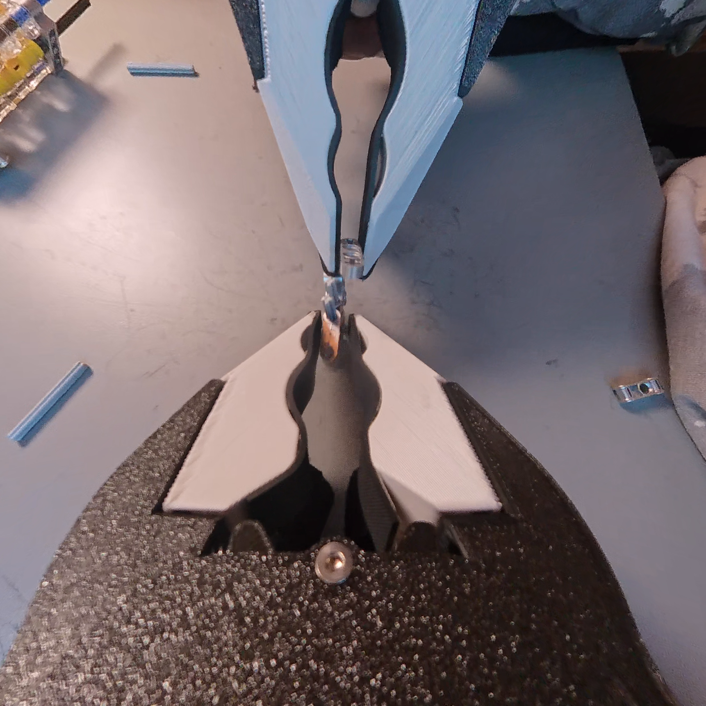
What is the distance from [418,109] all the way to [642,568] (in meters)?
0.204

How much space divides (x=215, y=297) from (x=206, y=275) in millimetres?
13

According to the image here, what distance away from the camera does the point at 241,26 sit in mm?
95

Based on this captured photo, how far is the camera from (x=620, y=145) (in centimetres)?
22.2

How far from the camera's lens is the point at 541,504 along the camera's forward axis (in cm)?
6.6

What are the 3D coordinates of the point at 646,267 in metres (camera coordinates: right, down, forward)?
(0.166, -0.048, 0.196)

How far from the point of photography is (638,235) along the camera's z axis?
0.202 metres

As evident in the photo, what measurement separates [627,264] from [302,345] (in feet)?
0.647

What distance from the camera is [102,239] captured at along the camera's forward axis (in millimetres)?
165

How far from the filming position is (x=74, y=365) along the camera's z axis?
0.146 meters

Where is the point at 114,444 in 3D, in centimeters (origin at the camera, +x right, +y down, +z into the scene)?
(-10.4, 4.0, 13.9)

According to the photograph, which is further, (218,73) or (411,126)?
(218,73)

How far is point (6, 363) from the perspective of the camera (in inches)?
5.63

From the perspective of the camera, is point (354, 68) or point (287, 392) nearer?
point (287, 392)

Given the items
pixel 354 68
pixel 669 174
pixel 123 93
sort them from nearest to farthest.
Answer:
pixel 123 93 → pixel 354 68 → pixel 669 174

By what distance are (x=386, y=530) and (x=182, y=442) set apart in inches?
3.81

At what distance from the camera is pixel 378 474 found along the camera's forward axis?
0.231 ft
